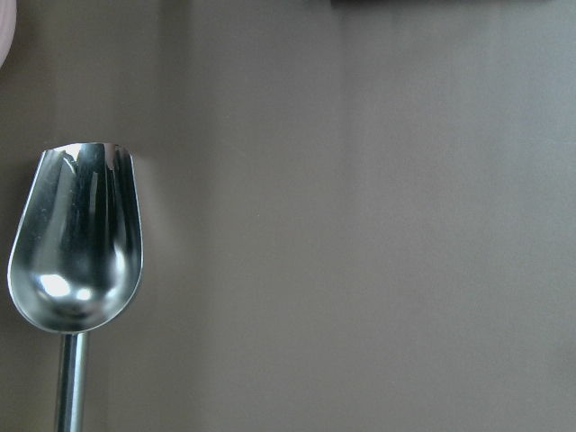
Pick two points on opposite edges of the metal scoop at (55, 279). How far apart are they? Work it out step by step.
Physical span ~ 9.2 cm
Edges: (8, 267), (130, 300)
Apparent span = sqrt((130 - 8)**2 + (300 - 267)**2) = 126 px
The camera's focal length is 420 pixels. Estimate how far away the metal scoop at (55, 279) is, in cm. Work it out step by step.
Depth = focal length * physical span / apparent span = 420 * 9.2 / 126 = 30.7 cm
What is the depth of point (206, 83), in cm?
34.3
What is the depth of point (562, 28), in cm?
34.8
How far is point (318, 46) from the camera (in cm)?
34.5
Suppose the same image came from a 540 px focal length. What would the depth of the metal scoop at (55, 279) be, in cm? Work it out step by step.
Depth = focal length * physical span / apparent span = 540 * 9.2 / 126 = 39.4 cm
